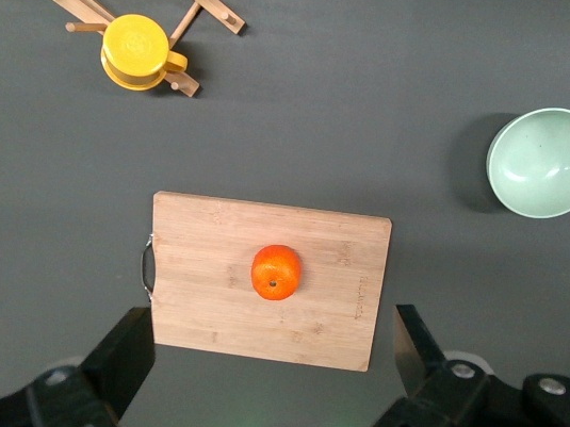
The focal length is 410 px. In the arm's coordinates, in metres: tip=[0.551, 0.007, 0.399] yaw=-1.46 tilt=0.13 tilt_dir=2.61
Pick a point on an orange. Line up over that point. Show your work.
Orange: pixel (275, 268)
Spot straight below the gripper: (316, 165)
Error right in the image ≈ -0.053 m
Error up in the image ≈ -0.122 m
Image right, in the arm's axes = (cos(yaw), sin(yaw)) = (cos(-1.46), sin(-1.46)) = (0.111, -0.994)
Image up, in the arm's axes = (-sin(yaw), cos(yaw)) = (0.994, 0.111)
Move = error right * image right + error up * image up = -0.053 * (0.111, -0.994) + (-0.122) * (0.994, 0.111) = (-0.127, 0.039) m
New position = tip + move = (0.551, 0.007) + (-0.127, 0.039) = (0.424, 0.046) m
Length of the move = sqrt((-0.127)^2 + 0.039^2) = 0.133 m
Lined up before the move (within 0.02 m)? 0.133 >= 0.02, so no
